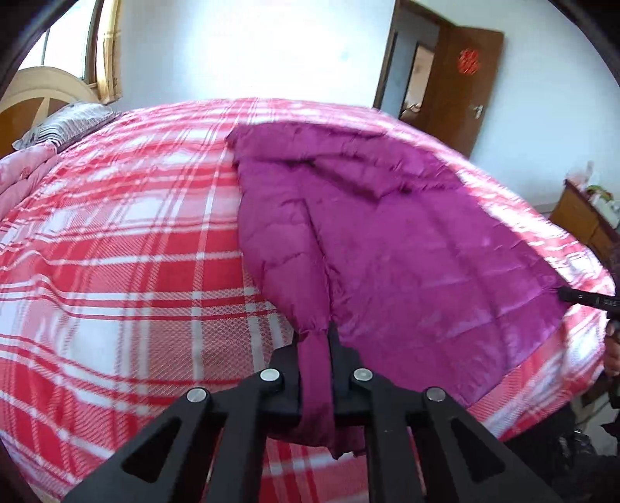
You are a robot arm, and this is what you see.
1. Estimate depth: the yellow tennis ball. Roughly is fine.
yellow tennis ball not visible
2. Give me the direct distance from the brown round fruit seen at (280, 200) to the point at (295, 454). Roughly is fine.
not in frame
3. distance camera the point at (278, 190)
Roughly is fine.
22 cm
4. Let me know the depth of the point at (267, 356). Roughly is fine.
12 cm
